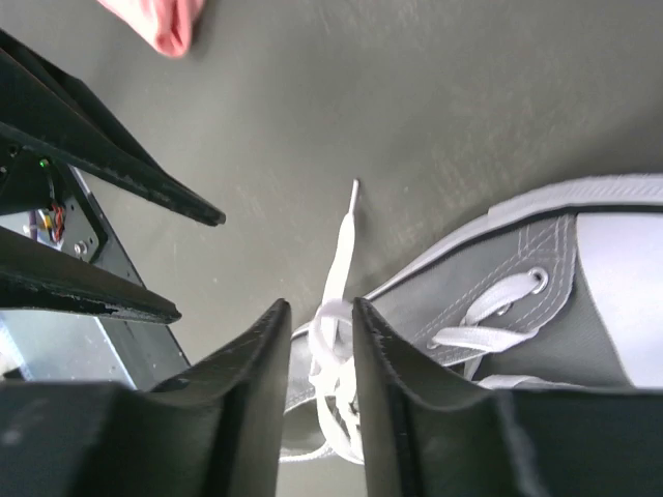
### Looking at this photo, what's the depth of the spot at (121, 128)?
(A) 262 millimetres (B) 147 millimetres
B

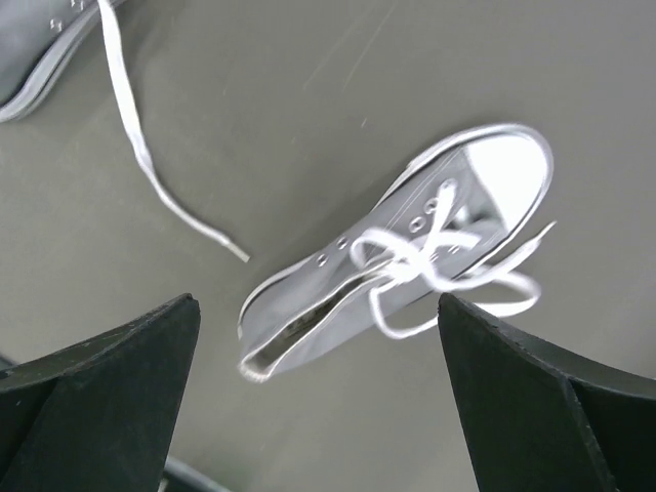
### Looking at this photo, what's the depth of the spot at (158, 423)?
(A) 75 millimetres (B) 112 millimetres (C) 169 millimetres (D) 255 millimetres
B

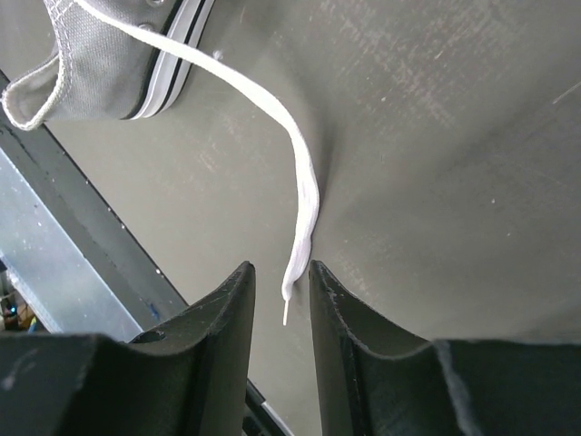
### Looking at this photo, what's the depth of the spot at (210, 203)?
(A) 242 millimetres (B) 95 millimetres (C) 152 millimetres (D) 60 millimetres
A

